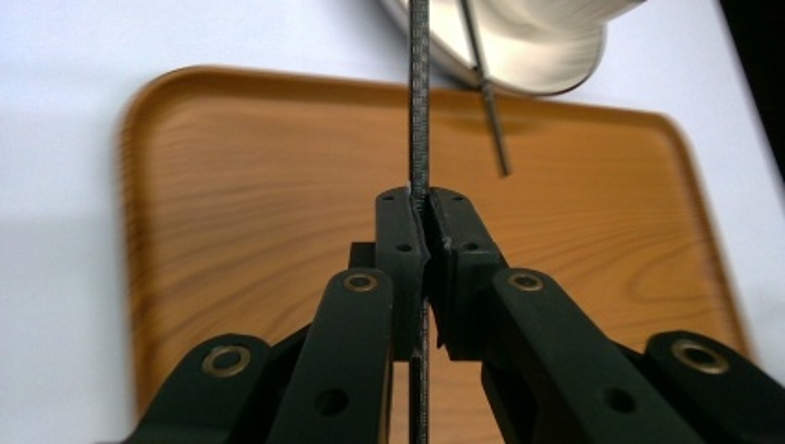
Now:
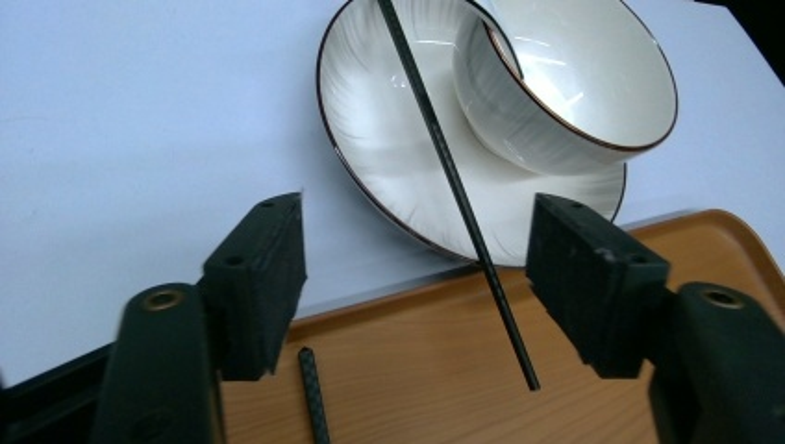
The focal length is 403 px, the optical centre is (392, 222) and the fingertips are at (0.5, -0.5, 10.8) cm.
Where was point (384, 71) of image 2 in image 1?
out of view
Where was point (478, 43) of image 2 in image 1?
out of view
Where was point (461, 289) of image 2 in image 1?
[448, 104]
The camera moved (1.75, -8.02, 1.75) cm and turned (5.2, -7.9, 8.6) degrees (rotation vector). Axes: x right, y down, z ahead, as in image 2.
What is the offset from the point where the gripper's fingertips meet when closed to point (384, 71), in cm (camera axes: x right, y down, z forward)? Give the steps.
Match in image 1: out of view, so can't triangulate
Depth ≈ 23.0 cm
Right of the camera = (x - centre x) * depth / focal length = (384 - 392) * 23.0 / 403 = -0.5 cm
Down from the camera = (y - centre y) * depth / focal length = (71 - 222) * 23.0 / 403 = -8.6 cm
Offset = (right, down, depth) - fingertips = (-0.5, -8.6, 23.0) - (0.5, -0.5, 10.8) = (-1.0, -8.1, 12.2) cm
Is that point where the fingertips would close? no
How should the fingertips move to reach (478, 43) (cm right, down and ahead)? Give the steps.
Match in image 1: out of view, so can't triangulate
Depth ≈ 17.3 cm
Right of the camera = (x - centre x) * depth / focal length = (478 - 392) * 17.3 / 403 = 3.7 cm
Down from the camera = (y - centre y) * depth / focal length = (43 - 222) * 17.3 / 403 = -7.7 cm
Offset = (right, down, depth) - fingertips = (3.7, -7.7, 17.3) - (0.5, -0.5, 10.8) = (3.2, -7.2, 6.5) cm
Is that point where the fingertips would close? no
